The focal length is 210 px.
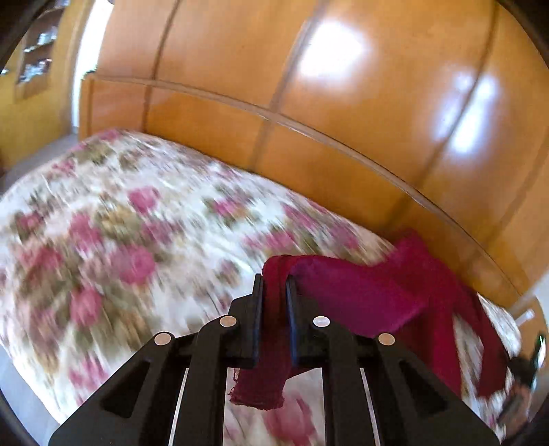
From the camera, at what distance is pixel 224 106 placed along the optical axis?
0.426 m

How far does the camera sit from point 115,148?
0.355 meters

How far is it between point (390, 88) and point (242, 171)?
38.5cm

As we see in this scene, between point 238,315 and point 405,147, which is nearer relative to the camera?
point 238,315

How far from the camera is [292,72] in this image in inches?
13.93

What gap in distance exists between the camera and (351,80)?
33.3cm

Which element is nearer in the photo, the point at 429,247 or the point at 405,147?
the point at 405,147

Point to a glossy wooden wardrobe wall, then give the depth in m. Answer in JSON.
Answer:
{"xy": [309, 103], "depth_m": 0.384}

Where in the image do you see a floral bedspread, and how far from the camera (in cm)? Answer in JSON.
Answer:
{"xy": [137, 240], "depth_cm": 25.3}

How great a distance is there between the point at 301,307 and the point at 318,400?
0.199 m

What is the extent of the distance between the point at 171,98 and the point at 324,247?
525mm

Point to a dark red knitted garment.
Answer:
[370,294]

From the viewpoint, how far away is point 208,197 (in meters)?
0.371

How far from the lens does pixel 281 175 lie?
1.629 feet

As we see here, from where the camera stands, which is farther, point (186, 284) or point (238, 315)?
point (186, 284)

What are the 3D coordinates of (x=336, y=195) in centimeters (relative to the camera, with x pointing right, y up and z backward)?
(14.4, 8.0, -48.8)

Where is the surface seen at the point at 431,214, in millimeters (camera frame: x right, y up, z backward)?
(398, 37, -440)

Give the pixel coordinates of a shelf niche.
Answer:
(34,51)

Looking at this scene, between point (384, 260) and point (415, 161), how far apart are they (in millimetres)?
235

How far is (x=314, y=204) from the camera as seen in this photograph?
481 millimetres

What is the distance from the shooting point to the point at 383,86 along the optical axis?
0.320 metres
